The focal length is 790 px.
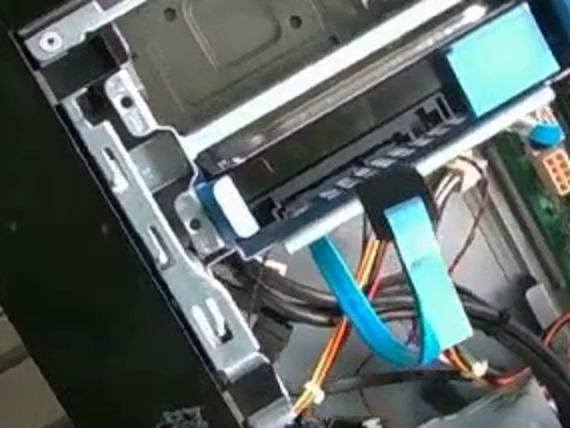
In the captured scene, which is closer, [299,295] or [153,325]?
[153,325]

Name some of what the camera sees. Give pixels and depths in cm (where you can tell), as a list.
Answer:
- blue ribbon cable [425, 281]
- disk [355, 155]: 21.7 cm

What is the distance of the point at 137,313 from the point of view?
19.0cm

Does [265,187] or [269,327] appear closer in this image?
[265,187]

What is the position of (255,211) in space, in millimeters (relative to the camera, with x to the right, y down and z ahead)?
(-8, -1, 214)

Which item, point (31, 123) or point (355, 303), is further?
point (355, 303)

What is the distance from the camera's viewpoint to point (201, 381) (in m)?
0.195

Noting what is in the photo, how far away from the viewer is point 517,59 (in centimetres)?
21.8

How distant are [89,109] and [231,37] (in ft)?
0.572

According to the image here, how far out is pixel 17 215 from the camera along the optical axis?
0.595 ft

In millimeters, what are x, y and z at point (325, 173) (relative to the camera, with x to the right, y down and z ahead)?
(10, -11, 216)

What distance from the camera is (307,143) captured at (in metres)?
0.214

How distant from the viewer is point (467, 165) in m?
0.362

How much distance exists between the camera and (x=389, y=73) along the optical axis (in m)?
0.216

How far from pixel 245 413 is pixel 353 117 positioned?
8.2 centimetres

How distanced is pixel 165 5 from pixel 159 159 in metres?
0.159

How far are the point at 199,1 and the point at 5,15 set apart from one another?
18.3 centimetres

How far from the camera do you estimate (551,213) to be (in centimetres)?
37.8
